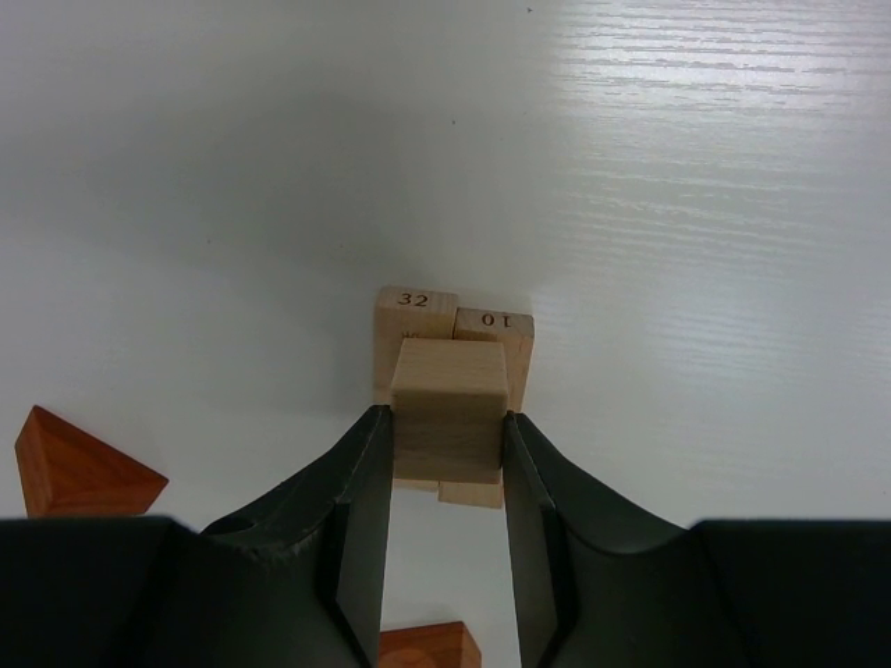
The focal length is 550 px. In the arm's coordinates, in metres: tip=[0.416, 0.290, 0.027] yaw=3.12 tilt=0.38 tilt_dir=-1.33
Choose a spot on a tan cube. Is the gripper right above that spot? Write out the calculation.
Tan cube: at (450, 383)
Going straight down, the gripper lands at: (445, 420)
Offset right in the picture ~ 0.002 m
Offset up in the picture ~ 0.015 m
Picture right, in the arm's axes = (cos(yaw), sin(yaw)) = (cos(3.12), sin(3.12)) = (-1.000, 0.022)
Picture up, in the arm's axes = (-sin(yaw), cos(yaw)) = (-0.022, -1.000)
Move = offset right * picture right + offset up * picture up = 0.002 * (-1.000, 0.022) + 0.015 * (-0.022, -1.000) = (-0.002, -0.015) m
Goal = tip + move = (0.416, 0.290) + (-0.002, -0.015) = (0.414, 0.275) m
Length of the move = sqrt((-0.002)**2 + (-0.015)**2) = 0.015 m
Lined up (within 0.02 m)? 0.015 < 0.02, so yes
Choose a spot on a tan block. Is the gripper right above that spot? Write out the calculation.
Tan block: at (511, 330)
Going straight down, the gripper lands at: (445, 420)
Offset right in the picture ~ 0.017 m
Offset up in the picture ~ 0.013 m
Picture right, in the arm's axes = (cos(yaw), sin(yaw)) = (cos(3.12), sin(3.12)) = (-1.000, 0.022)
Picture up, in the arm's axes = (-sin(yaw), cos(yaw)) = (-0.022, -1.000)
Move = offset right * picture right + offset up * picture up = 0.017 * (-1.000, 0.022) + 0.013 * (-0.022, -1.000) = (-0.017, -0.013) m
Goal = tip + move = (0.416, 0.290) + (-0.017, -0.013) = (0.399, 0.277) m
Length of the move = sqrt((-0.017)**2 + (-0.013)**2) = 0.021 m
Lined up (within 0.02 m)? 0.021 >= 0.02, so no
